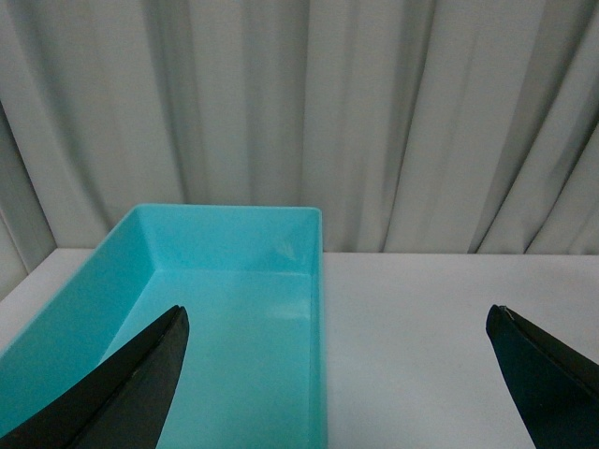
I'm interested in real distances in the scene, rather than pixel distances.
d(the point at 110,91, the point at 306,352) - 14.9in
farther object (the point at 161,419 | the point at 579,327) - the point at 579,327
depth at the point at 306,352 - 16.2in
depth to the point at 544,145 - 18.5in
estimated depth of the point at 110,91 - 17.3in
